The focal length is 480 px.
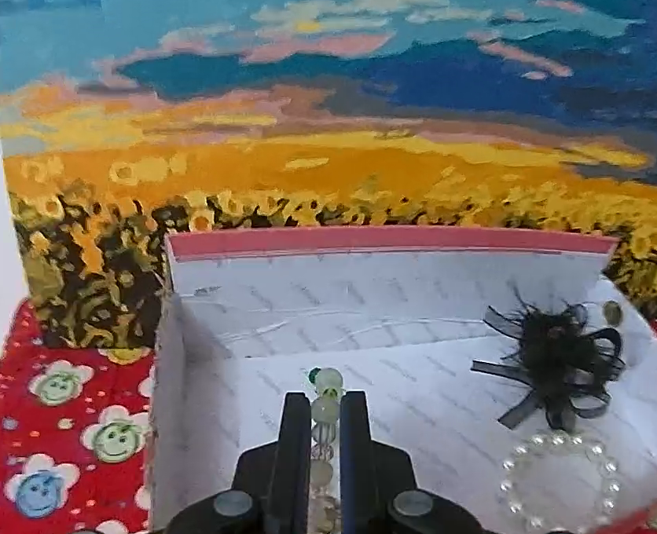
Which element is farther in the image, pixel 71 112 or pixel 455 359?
pixel 455 359

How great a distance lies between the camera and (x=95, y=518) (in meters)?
0.184

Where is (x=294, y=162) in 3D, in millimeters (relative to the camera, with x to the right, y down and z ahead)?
(-18, -55, 249)

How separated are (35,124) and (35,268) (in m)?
0.087

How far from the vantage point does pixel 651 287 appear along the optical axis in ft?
1.094

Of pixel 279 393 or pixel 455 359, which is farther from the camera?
pixel 455 359

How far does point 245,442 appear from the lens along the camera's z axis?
0.758ft

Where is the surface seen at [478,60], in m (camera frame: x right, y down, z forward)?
(0.081, -0.112, 0.236)

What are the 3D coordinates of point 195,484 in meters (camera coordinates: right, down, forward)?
(-0.063, 0.103, 0.207)

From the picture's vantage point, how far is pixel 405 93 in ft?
0.787

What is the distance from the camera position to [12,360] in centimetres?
26.0

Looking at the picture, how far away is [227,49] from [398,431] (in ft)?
0.702

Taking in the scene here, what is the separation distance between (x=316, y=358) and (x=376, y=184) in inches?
4.27

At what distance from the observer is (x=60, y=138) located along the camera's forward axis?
0.220m

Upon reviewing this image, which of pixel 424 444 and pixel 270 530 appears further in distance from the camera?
pixel 424 444

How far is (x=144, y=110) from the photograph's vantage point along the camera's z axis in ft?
0.730

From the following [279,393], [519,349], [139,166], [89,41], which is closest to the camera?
[89,41]

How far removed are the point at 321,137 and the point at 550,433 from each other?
20.6cm

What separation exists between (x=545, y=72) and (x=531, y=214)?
0.295 feet

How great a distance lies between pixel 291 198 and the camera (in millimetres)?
257

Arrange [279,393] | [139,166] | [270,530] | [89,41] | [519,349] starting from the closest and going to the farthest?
[270,530], [89,41], [139,166], [279,393], [519,349]

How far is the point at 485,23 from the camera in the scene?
0.226 meters

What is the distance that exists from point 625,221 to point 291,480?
1.040ft
